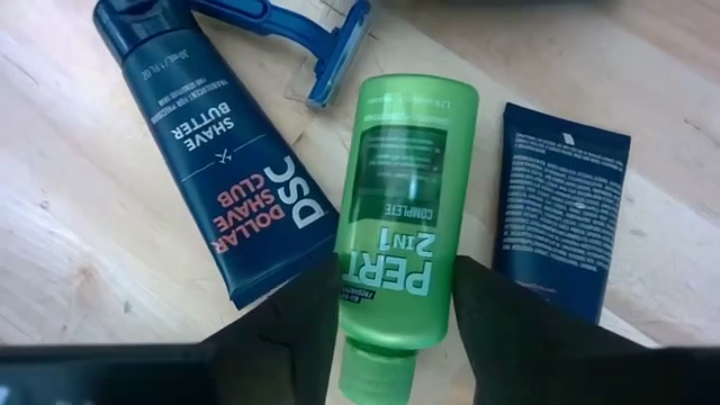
**To start with the rightmost of the two items in the image, which should the arm pick up, the green Pert bottle located at (x=399, y=214) or the dark Dollar Shave Club tube?**
The green Pert bottle.

**If the camera image is displayed rotated a half-turn, which side, left or right, would the green Pert bottle located at (x=399, y=214) be on relative to the dark Dollar Shave Club tube?**
Left.

